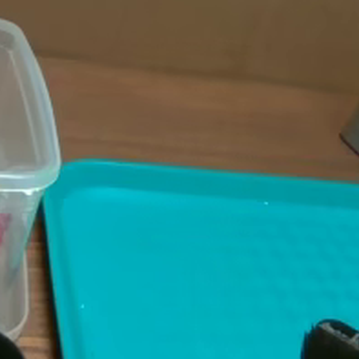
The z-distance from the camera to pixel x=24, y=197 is 23.7 cm.
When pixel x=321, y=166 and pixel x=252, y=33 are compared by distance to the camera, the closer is pixel x=321, y=166.
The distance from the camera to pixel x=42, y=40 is 60.0 cm.
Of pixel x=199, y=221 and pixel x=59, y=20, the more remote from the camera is pixel x=59, y=20.
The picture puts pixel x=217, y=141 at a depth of 55.3 cm.
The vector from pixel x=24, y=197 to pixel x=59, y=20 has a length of 39.7 cm.
